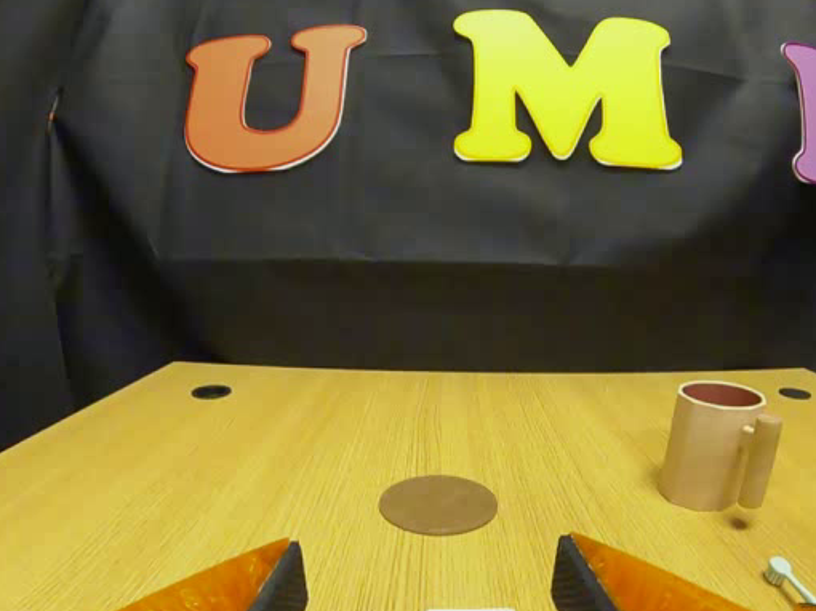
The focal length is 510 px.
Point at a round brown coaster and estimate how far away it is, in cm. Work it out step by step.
Pixel: (439, 506)
Edge pixels: (378, 506), (498, 506)
Apparent size = 498 - 378 = 120 px
Real size ~ 9.2 cm
Depth = focal length * real size / apparent size = 510 * 9.2 / 120 = 39.1 cm
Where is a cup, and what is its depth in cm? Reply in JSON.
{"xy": [714, 445], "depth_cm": 32.7}
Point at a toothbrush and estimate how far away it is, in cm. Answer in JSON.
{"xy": [783, 573], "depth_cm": 23.7}
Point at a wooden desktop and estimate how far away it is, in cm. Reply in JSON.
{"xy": [220, 474], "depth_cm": 39.6}
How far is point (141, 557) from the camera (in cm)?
26.7
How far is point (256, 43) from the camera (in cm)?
62.6
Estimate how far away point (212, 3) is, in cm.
60.9
